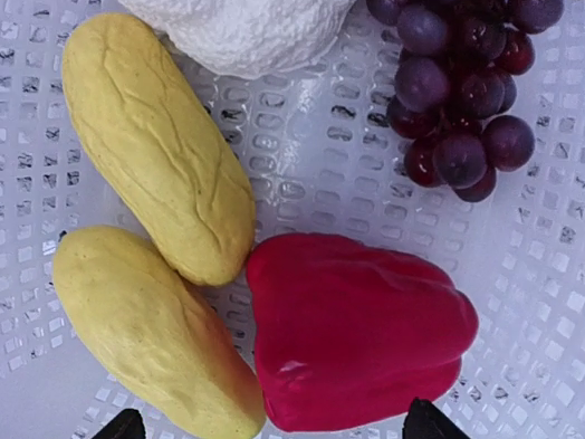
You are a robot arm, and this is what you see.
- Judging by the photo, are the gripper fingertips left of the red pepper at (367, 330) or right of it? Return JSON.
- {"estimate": "left"}
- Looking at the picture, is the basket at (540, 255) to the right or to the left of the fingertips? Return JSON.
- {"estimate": "right"}
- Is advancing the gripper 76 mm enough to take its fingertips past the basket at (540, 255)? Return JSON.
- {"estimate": true}
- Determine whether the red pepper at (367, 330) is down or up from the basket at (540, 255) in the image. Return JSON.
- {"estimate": "down"}
